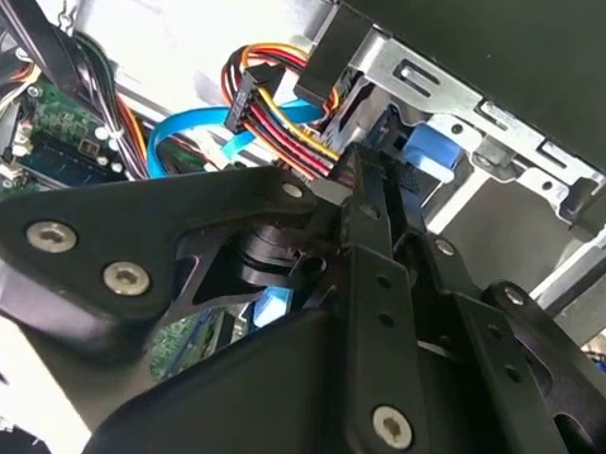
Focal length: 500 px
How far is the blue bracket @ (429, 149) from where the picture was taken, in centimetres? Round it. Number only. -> 15
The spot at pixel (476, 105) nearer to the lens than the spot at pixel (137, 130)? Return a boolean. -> True
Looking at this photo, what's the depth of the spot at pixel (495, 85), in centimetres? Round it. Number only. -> 12
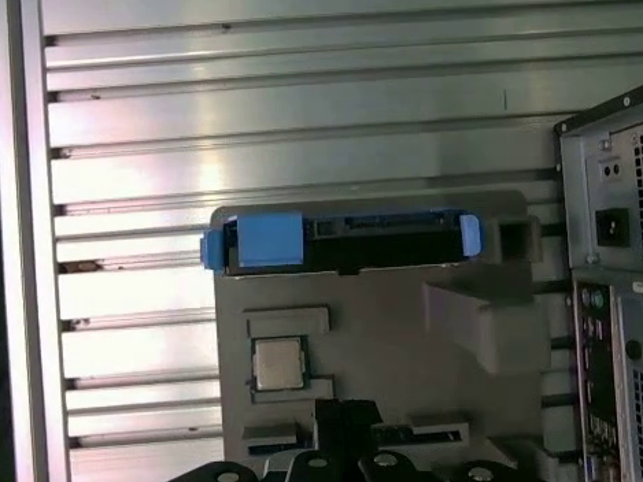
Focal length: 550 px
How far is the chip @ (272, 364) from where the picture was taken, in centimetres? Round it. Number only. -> 36
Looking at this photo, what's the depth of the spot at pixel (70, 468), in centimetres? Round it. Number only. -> 37
